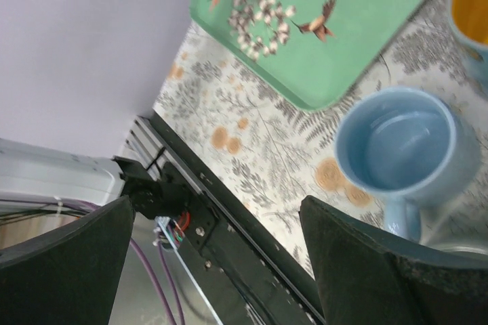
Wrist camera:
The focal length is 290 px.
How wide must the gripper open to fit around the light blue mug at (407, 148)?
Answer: Around 11.5 cm, I'd say.
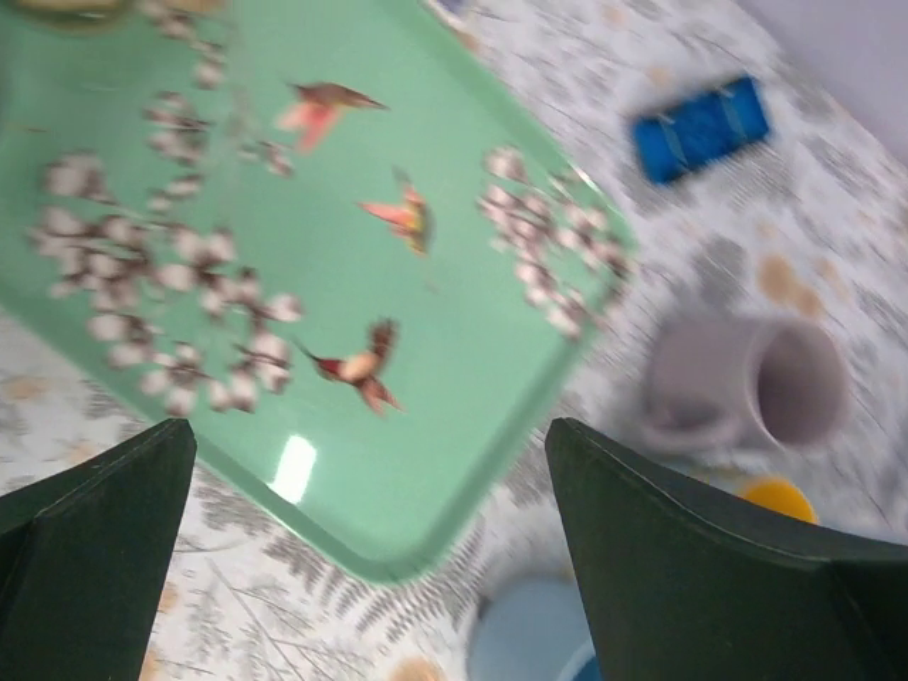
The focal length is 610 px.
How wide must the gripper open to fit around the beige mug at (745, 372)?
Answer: Around 8.4 cm, I'd say.
